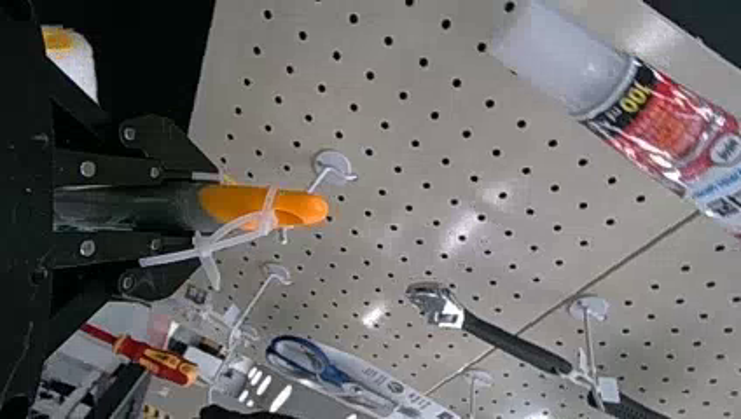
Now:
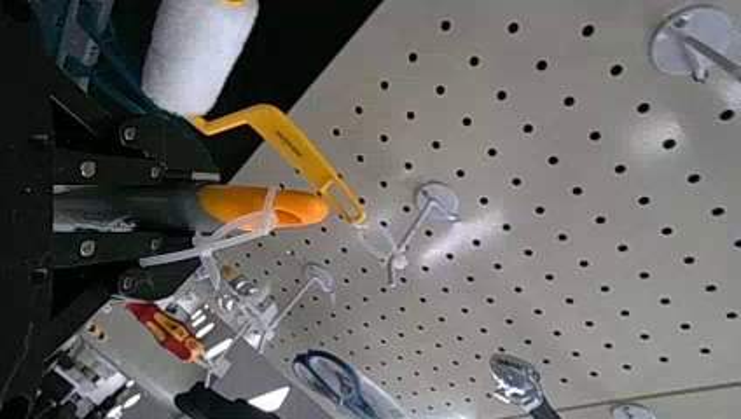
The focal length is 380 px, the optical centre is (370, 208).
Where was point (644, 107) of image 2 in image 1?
[448, 24]
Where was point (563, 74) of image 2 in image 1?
[372, 19]
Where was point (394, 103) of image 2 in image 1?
[261, 94]
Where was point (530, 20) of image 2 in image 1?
out of view
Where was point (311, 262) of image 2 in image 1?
[265, 262]
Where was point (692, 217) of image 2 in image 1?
[533, 103]
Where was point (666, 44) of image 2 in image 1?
out of view
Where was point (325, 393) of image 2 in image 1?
[303, 375]
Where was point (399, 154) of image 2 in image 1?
[285, 137]
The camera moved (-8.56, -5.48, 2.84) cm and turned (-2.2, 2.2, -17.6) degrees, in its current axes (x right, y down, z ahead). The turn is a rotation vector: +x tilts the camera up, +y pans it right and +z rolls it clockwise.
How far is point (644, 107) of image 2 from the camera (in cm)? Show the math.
In image 1: (448, 24)
Lens distortion: small
Corrected for the turn = (448, 24) rotated by (2.2, -2.2, 17.6) degrees = (489, 38)
Parallax in x = 489 - 644 = -155 px
Pixels from centre = 489 - 370 = 119 px
Depth = (focal length * move right - pixels from centre * move ahead) / parallax = (380 * (-8.56) - 119 * 2.84) / (-155) = (-3252.8 - 337.96) / (-155) = -3590.76 / (-155) = 23.2 cm
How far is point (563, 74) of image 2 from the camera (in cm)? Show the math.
In image 1: (372, 19)
Lens distortion: small
Corrected for the turn = (372, 19) rotated by (2.2, -2.2, 17.6) degrees = (418, 9)
Parallax in x = 418 - 563 = -145 px
Pixels from centre = 418 - 370 = 48 px
Depth = (focal length * move right - pixels from centre * move ahead) / parallax = (380 * (-8.56) - 48 * 2.84) / (-145) = (-3252.8 - 136.32) / (-145) = -3389.12 / (-145) = 23.4 cm
